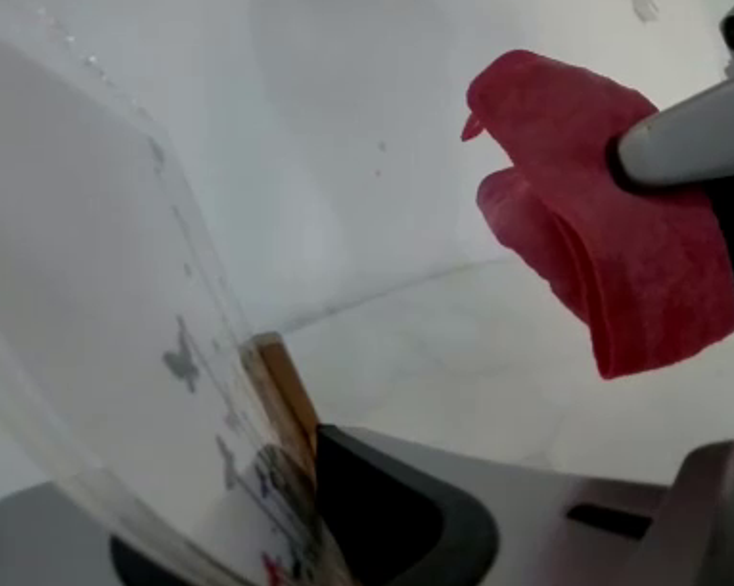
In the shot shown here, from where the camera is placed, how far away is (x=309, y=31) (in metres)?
0.20

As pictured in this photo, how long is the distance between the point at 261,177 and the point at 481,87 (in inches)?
7.14

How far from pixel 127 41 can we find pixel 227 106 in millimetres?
104

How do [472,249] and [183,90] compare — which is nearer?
[183,90]

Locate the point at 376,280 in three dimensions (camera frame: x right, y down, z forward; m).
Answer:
(0.011, -0.014, 0.320)

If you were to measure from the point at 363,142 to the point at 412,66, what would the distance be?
10.1 centimetres

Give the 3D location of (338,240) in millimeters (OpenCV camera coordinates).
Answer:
(-27, -52, 282)

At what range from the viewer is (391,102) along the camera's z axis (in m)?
0.26

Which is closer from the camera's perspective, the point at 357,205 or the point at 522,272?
the point at 357,205

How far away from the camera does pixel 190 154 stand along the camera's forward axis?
0.19m

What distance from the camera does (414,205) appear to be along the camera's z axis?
12.14 inches

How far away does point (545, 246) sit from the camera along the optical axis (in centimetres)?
12.6

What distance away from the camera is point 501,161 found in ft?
1.11

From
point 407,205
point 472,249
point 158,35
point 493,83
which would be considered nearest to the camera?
point 493,83

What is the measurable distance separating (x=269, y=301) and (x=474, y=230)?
25.7 cm

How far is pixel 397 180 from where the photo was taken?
289 mm

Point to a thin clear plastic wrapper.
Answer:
(60, 280)

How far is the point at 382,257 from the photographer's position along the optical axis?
31.2cm
